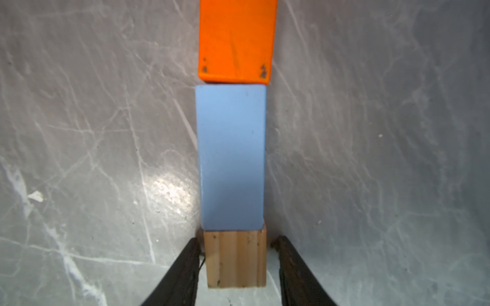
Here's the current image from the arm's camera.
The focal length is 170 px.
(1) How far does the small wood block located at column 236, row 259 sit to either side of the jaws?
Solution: 0.2 cm left
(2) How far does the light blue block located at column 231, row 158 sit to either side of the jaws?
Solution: 0.4 cm left
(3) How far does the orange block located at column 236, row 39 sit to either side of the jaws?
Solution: 0.2 cm left
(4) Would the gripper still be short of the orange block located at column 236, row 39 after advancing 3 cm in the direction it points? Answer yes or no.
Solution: no
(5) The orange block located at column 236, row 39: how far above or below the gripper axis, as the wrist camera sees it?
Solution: 9.3 cm up
